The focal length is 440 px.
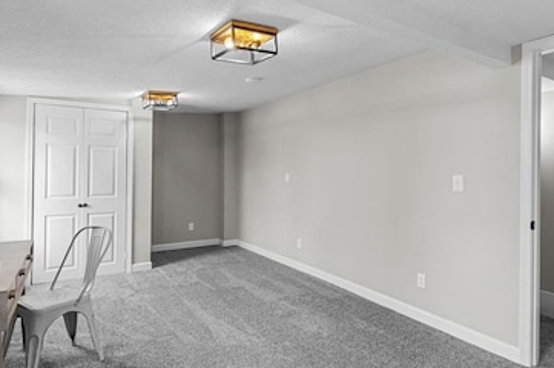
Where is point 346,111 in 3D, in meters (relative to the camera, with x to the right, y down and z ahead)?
(0.71, -0.75, 4.42)

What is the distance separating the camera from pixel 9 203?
481 cm

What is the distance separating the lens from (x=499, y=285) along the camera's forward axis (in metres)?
2.97

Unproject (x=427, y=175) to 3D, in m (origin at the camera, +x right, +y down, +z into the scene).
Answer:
(1.22, -0.07, 3.50)

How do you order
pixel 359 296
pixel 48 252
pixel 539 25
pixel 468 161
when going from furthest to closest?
pixel 48 252 > pixel 359 296 > pixel 468 161 > pixel 539 25

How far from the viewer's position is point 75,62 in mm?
3486

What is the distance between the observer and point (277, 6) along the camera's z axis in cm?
235

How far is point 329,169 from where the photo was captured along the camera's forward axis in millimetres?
4716

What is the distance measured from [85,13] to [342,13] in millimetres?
1439

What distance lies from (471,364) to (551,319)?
1363mm

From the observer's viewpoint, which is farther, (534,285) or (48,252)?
(48,252)

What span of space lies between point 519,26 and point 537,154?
806 mm

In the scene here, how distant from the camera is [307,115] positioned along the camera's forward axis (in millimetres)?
5078

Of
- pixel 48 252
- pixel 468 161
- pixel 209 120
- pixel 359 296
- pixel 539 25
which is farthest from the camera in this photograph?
pixel 209 120

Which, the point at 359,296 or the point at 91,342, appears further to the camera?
the point at 359,296

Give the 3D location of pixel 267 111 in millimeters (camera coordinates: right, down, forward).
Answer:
(-117, -1006, 5988)

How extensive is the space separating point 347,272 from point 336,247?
0.96ft

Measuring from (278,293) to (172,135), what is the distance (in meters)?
3.39

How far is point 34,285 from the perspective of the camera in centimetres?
480

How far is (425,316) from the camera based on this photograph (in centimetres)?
351

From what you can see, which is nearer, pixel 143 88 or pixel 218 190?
pixel 143 88

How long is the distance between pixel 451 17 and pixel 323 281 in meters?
3.09

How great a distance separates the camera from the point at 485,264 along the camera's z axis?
3.06 metres
